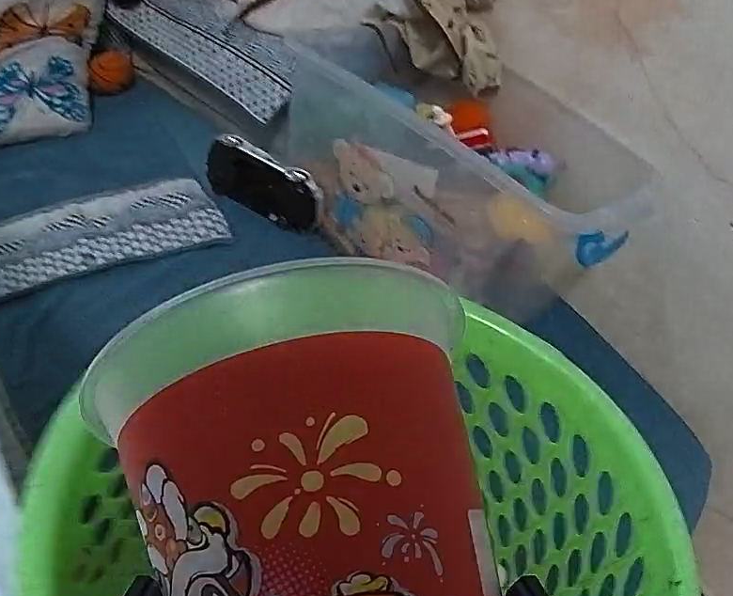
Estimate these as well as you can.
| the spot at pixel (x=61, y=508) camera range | 16.7 centimetres. |
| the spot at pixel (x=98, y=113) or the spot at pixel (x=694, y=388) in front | The spot at pixel (x=694, y=388). |
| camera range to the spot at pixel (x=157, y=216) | 73.7 centimetres. |
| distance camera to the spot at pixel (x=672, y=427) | 73.5 centimetres. |
